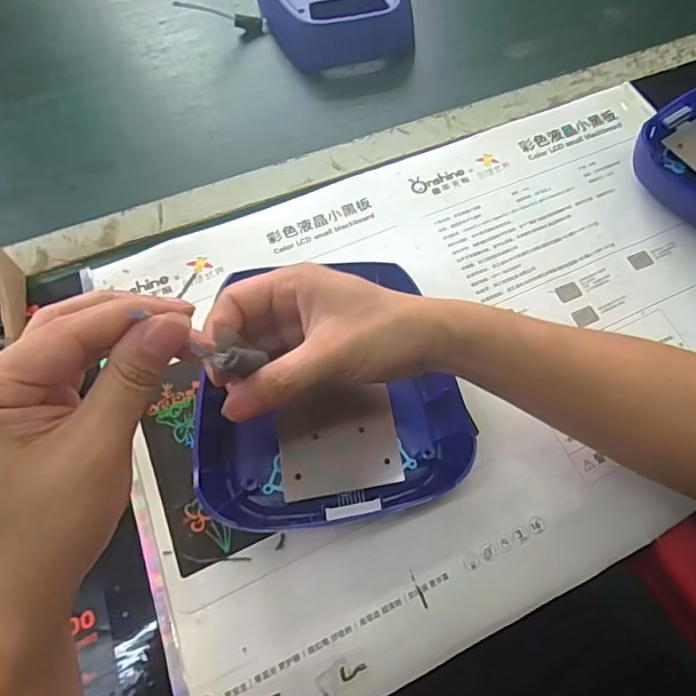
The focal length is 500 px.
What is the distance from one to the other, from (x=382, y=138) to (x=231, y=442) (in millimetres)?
315

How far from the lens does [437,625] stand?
311 mm

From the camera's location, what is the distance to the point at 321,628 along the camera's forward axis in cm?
31.7

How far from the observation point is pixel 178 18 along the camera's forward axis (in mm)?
593

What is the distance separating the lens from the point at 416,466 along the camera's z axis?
0.339 meters

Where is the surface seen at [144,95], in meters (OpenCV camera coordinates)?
(-0.200, -0.257, 0.539)

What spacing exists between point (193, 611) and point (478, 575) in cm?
17.8

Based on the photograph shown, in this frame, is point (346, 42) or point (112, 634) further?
point (346, 42)

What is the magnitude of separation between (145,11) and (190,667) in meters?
0.648

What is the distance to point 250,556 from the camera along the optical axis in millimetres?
341

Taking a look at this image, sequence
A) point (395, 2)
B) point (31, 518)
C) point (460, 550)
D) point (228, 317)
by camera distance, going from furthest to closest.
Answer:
point (395, 2)
point (460, 550)
point (228, 317)
point (31, 518)

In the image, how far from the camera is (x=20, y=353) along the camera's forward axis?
205 mm

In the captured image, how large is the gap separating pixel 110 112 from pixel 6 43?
0.551 feet

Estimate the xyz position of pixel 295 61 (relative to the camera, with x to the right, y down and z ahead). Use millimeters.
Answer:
(-52, -307, 544)

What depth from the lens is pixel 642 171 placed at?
411mm

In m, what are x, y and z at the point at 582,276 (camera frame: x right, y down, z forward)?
(0.197, -0.059, 0.395)

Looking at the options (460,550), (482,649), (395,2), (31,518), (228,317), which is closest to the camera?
(31,518)

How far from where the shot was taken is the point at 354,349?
0.271 meters

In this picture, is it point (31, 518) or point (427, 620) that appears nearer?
point (31, 518)

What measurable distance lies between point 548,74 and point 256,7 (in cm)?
34.4

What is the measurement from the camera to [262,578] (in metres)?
0.336

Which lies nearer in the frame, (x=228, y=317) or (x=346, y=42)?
(x=228, y=317)

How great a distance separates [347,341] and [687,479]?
0.216 metres
